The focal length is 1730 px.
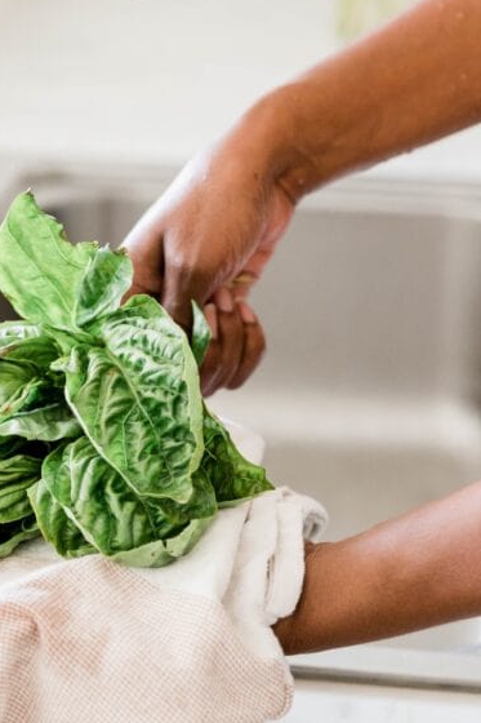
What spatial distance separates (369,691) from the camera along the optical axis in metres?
0.87

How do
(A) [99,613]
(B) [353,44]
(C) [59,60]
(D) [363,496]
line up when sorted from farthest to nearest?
(C) [59,60] > (D) [363,496] > (B) [353,44] > (A) [99,613]

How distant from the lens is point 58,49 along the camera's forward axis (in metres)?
1.98

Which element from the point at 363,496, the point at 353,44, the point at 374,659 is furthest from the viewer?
the point at 363,496

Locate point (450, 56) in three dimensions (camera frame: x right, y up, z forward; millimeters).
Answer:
(127, 184, 1041)

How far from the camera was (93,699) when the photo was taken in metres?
0.72

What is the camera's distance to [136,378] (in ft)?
2.46

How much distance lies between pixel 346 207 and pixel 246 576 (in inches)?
32.9

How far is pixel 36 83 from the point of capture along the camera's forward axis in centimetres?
185

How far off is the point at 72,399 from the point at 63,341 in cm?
5

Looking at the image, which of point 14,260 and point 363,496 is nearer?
point 14,260

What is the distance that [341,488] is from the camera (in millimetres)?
1448

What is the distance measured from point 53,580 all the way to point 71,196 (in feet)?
2.82

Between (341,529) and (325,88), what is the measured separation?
1.49 feet

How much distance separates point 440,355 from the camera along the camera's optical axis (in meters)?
1.55

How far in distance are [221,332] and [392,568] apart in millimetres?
311

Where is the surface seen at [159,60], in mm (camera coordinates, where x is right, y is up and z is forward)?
(-92, 342, 1950)

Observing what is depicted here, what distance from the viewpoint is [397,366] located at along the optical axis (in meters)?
1.55

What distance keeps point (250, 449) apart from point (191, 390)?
0.52 feet

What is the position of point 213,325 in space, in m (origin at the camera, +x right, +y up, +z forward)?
(-0.02, 0.02, 1.02)

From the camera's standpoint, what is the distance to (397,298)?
1.56m

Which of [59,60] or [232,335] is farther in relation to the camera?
[59,60]

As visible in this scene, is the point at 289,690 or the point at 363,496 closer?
the point at 289,690
